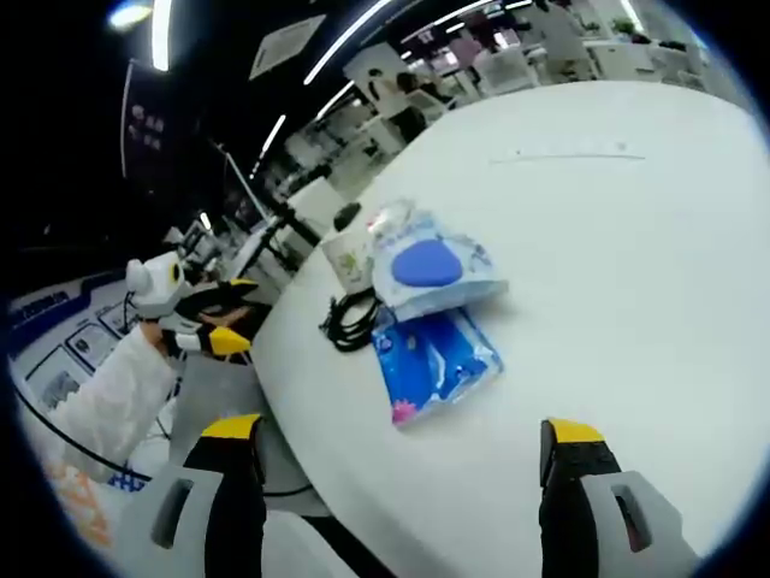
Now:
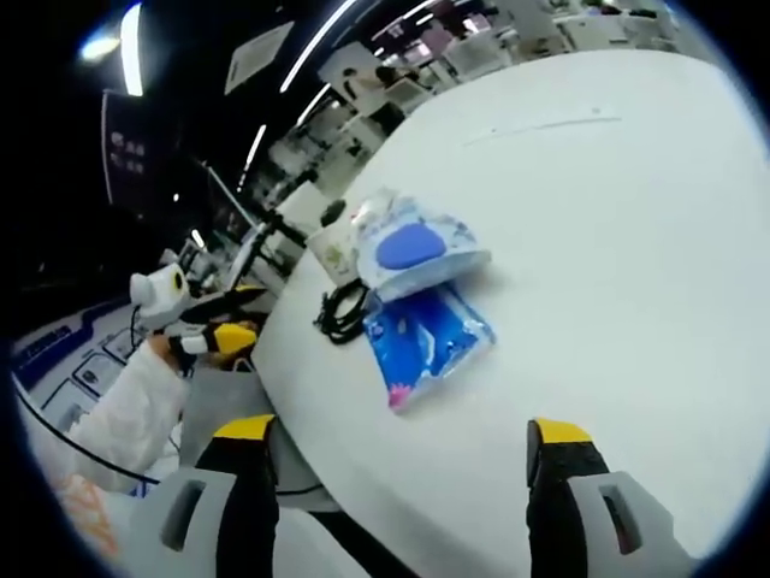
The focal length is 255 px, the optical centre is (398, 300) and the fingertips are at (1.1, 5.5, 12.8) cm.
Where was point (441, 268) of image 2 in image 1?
[458, 294]
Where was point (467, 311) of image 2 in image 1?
[478, 336]
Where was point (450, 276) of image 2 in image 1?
[466, 301]
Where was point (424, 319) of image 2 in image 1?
[434, 339]
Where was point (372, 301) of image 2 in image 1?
[383, 315]
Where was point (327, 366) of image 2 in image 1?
[330, 372]
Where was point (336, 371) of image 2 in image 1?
[338, 378]
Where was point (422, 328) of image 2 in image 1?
[433, 348]
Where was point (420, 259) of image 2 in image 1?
[437, 279]
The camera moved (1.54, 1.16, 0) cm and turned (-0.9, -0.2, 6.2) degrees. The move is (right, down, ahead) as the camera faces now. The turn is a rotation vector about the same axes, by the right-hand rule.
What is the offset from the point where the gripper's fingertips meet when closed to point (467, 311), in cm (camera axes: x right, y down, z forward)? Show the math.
In image 1: (478, 336)
Lens distortion: too large to triangulate
Depth by eye: about 22.2 cm
Right of the camera: about 6.2 cm
Down from the camera: about 1.0 cm
Offset = (right, down, depth) - fingertips = (6.2, 1.0, 22.2) - (1.1, 5.5, 12.8) = (5.1, -4.5, 9.4) cm
Is that point where the fingertips would close? no
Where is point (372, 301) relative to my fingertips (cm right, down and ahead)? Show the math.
In image 1: (383, 315)
Lens distortion: small
With the camera's turn undone = (383, 315) rotated by (0.9, 0.2, -6.2) degrees = (385, 312)
Shift in x = 385 - 372 = 13 px
Pixels from centre = 385 - 398 = -13 px
Depth = (focal length * move right - pixels from centre * move ahead) / shift = (255 * 1.54 - (-13) * 0) / 13 = (392.7 - 0) / 13 = 392.7 / 13 = 30.2 cm
Right of the camera = (x - centre x) * depth / focal length = (372 - 398) * 30.2 / 255 = -3.1 cm
Down from the camera = (y - centre y) * depth / focal length = (301 - 300) * 30.2 / 255 = 0.1 cm
Offset = (right, down, depth) - fingertips = (-3.1, 0.1, 30.2) - (1.1, 5.5, 12.8) = (-4.2, -5.4, 17.4) cm
Is that point where the fingertips would close? no
